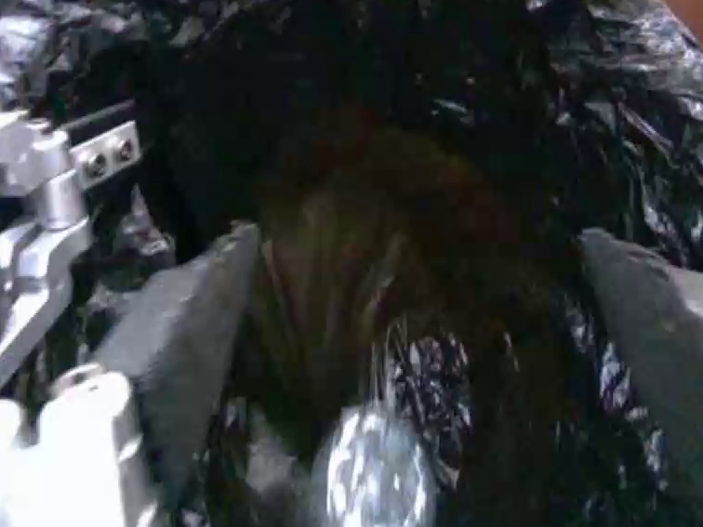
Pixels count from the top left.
Camera distance of the point at (103, 83)?
6.0 inches or so.
what's the gap in depth from the point at (80, 25) to the point at (210, 101)
2.1 inches behind.
Could you estimate how much farther the point at (533, 138) is from the camera than the point at (117, 87)?
Approximately 2.2 inches.
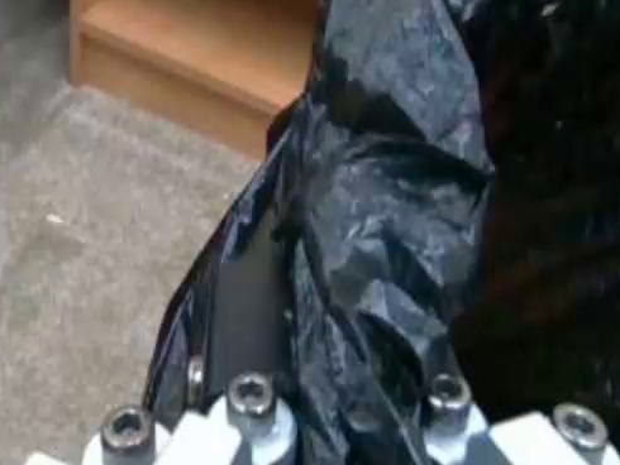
Camera distance of the point at (273, 5)?
33.1 inches or so.
what's the gap in depth from the point at (14, 308) to the point at (148, 241)
3.8 inches behind.
Could you estimate how much farther the point at (34, 199) is from the camera than the point at (311, 389)?
Approximately 19.6 inches.
